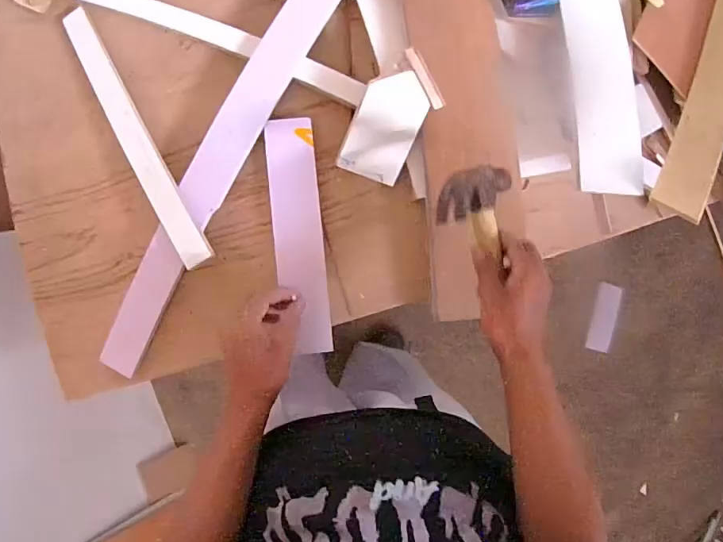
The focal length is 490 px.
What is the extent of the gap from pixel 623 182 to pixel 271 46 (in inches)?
19.66

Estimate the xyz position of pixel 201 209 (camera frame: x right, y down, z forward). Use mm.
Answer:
(-199, -79, 588)

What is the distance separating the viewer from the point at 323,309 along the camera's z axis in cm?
62.3

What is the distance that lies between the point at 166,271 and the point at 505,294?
40.1 cm

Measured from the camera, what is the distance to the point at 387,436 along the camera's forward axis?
0.506 m

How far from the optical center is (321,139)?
629 millimetres

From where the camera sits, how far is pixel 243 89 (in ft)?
1.909

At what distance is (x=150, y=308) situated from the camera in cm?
57.7

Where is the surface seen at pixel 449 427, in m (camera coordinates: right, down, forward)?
(0.105, 0.180, 0.543)

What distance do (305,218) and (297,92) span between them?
0.555ft

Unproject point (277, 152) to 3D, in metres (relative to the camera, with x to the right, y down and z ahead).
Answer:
(-0.107, -0.154, 0.612)

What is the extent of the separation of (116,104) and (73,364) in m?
0.373

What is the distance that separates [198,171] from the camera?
580 millimetres

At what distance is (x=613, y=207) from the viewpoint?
69.3 centimetres

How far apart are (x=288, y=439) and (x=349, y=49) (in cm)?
51.2

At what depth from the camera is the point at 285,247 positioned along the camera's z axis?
0.614m

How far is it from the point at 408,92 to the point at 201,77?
276 millimetres

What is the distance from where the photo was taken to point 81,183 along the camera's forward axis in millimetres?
600
